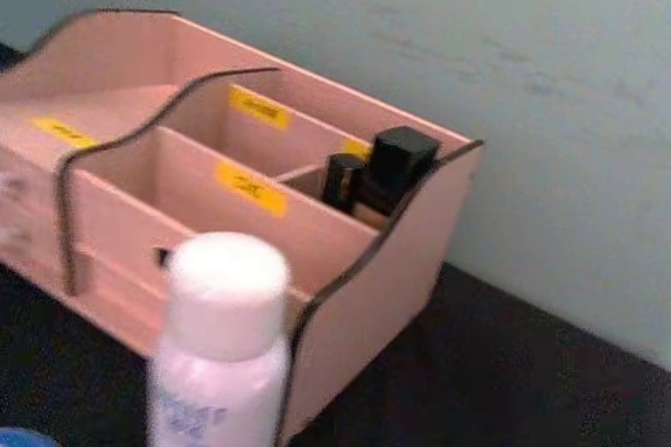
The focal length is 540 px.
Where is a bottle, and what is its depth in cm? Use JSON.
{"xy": [219, 364], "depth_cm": 16.2}
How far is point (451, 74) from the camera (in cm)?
44.0
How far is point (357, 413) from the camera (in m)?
0.322
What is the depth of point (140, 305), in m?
0.317
